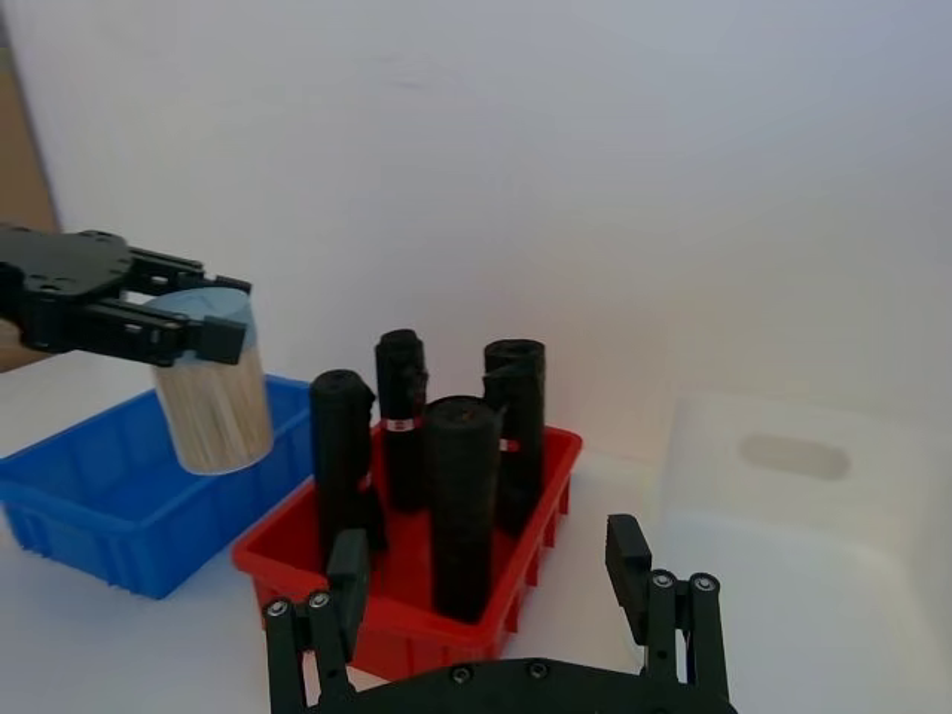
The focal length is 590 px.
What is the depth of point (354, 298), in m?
0.672
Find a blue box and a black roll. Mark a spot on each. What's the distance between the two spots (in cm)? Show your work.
Blue box: at (100, 499), depth ≈ 53.0 cm
Black roll: at (461, 424), depth ≈ 33.7 cm
Offset across the image ≈ 34.6 cm
Depth offset = 53.0 - 33.7 = 19.3 cm
Total distance = √(offset across the image² + depth offset²) = √(34.6² + 19.3²) = 39.6 cm
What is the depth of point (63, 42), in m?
0.703
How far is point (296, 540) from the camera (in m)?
0.414
